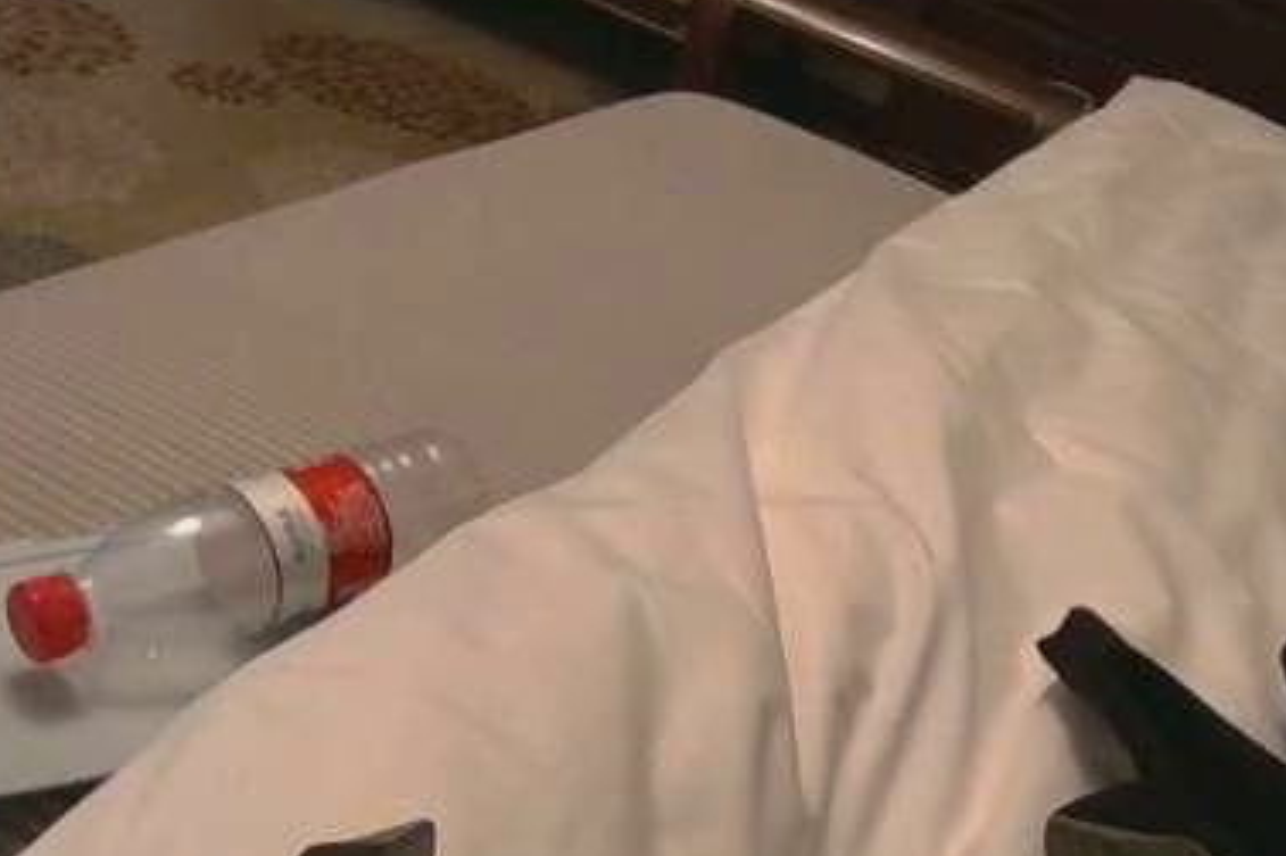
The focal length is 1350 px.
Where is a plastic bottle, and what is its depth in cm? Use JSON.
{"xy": [192, 581], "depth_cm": 53.7}
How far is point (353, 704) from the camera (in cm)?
29.5
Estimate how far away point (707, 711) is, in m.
0.337
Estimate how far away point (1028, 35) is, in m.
2.735
